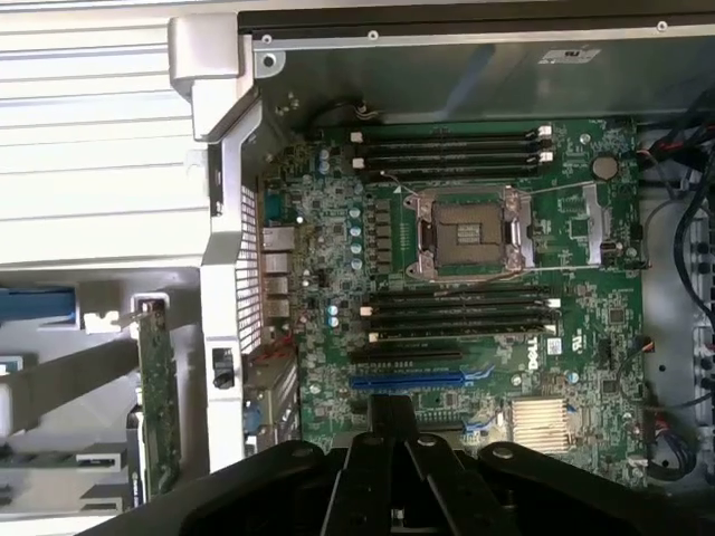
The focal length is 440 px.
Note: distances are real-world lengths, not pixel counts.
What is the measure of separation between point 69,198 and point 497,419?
40.8 centimetres

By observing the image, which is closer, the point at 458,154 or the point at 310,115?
the point at 310,115

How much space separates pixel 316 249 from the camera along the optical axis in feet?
1.168

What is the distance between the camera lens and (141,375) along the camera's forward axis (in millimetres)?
295

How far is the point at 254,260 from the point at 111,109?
20.5 centimetres

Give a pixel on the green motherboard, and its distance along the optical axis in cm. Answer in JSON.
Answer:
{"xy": [559, 380], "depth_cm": 35.7}

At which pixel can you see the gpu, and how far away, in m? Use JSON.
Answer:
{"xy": [160, 403], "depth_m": 0.324}

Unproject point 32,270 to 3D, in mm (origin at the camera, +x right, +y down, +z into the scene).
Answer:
(-281, -2, 378)

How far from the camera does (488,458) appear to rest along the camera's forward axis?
0.099 metres

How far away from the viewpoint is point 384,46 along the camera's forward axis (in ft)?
0.685

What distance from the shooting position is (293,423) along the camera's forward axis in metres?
0.326

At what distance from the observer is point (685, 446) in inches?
14.06

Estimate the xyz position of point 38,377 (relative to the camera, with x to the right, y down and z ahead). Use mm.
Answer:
(-193, 64, 263)

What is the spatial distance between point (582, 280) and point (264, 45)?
0.967ft

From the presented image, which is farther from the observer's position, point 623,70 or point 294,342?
point 294,342

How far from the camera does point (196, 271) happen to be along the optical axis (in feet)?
1.224

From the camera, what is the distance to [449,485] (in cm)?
8.4

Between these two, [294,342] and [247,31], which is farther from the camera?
[294,342]

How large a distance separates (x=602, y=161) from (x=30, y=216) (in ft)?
1.584
